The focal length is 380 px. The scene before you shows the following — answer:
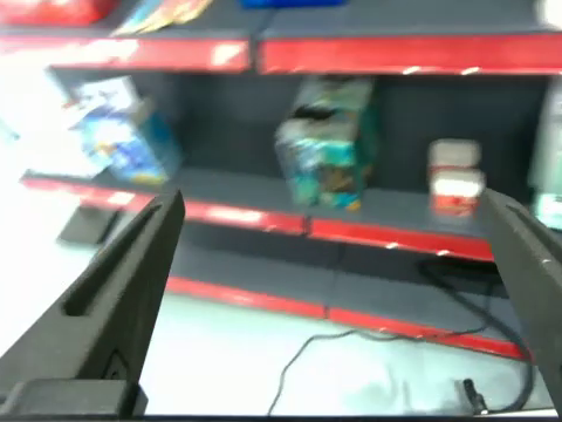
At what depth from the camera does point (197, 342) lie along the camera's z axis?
115.8 cm

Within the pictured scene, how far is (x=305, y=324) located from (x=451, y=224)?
0.57 metres

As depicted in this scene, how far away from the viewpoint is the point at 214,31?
527 millimetres

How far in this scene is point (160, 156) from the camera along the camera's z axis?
897mm

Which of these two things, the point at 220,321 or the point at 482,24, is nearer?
the point at 482,24

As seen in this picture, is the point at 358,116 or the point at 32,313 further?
the point at 32,313

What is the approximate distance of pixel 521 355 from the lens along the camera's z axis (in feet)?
2.93

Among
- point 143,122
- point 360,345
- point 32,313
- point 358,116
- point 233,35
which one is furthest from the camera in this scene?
point 32,313

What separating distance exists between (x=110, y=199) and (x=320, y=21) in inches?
27.56

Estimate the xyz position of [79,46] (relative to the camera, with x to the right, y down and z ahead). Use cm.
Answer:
(-30.7, -25.1, 60.6)

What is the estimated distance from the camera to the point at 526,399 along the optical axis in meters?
0.89

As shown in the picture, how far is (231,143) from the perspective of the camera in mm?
974

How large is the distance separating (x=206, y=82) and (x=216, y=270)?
0.54m

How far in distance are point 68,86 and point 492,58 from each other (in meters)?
1.05

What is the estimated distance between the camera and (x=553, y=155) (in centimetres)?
64.6

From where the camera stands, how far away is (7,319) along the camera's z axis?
1.38 metres

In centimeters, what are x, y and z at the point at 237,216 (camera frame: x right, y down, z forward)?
(-9.4, 1.1, 84.5)

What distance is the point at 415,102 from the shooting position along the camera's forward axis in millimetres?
789

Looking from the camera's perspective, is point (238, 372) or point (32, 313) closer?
point (238, 372)

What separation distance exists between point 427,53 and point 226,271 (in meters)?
0.88

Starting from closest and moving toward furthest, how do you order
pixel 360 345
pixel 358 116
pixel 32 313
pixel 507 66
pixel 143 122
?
pixel 507 66
pixel 358 116
pixel 143 122
pixel 360 345
pixel 32 313

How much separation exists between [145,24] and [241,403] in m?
0.92

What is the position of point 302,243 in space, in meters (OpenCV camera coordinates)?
(0.067, 0.097, 1.163)
